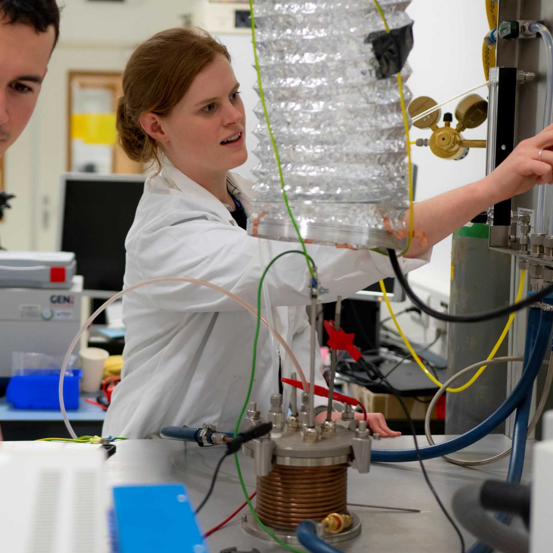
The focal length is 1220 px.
Out of the white flexible hose near (158,281) and the point at (380,177), which is closer in? The point at (380,177)
depth from camera for the blue rubber hose near (485,424) Around 1.94 meters
is the point at (402,186) nearer to camera compared to the point at (198,68) Yes
How far are the white flexible hose near (158,281) and the blue rubber hose near (485,424) from each other? Around 0.58 meters
Has the point at (540,212) got more than 0.97 meters of space between it and the camera? Yes
What's the distance between the point at (198,68) and the point at (540,212)? Around 0.67 meters
